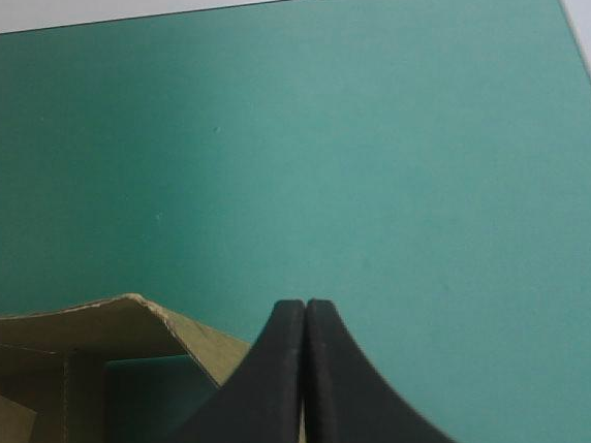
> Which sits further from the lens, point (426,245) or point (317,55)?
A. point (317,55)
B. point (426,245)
A. point (317,55)
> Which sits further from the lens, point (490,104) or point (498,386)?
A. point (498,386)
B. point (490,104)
B. point (490,104)
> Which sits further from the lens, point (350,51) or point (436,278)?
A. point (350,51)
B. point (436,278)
A. point (350,51)
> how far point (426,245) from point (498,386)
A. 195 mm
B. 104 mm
B. 104 mm
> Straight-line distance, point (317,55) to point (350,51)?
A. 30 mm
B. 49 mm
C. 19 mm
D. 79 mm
A. 30 mm
